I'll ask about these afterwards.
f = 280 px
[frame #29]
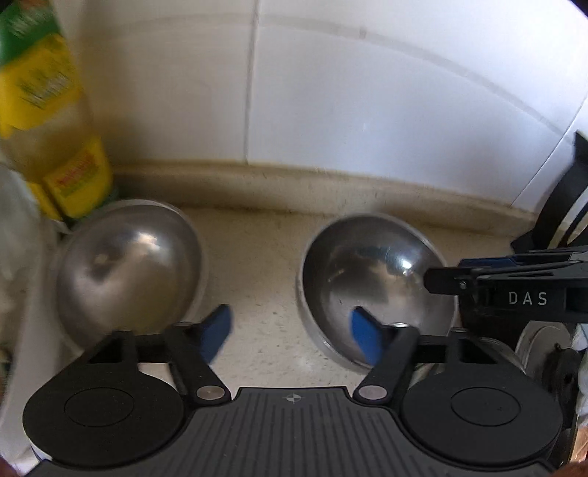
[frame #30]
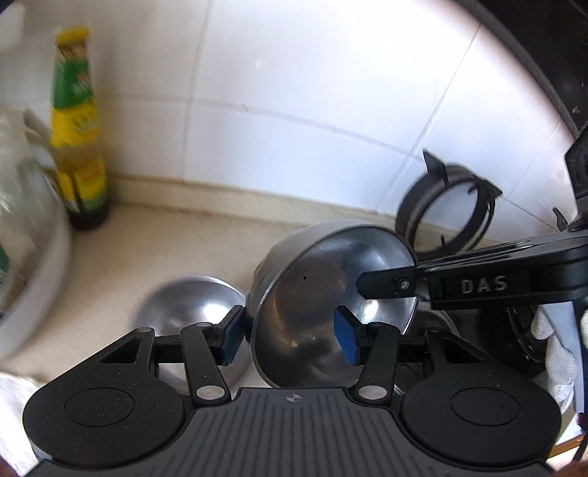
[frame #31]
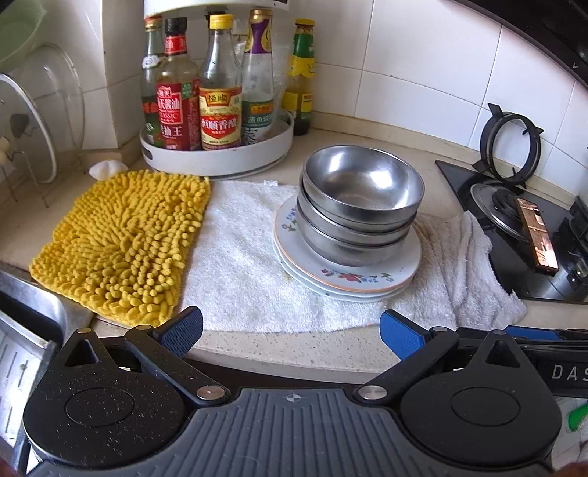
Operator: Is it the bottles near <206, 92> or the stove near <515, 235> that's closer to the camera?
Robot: the bottles
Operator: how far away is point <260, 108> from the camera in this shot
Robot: about 0.400m
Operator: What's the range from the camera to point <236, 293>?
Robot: about 0.284m
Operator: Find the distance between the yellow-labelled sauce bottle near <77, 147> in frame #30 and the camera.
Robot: about 0.217m
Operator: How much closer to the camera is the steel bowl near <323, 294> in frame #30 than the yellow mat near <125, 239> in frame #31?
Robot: 0.136m
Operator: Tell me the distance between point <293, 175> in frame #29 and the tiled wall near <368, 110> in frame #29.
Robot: about 0.092m
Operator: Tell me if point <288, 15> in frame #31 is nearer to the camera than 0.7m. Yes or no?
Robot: yes
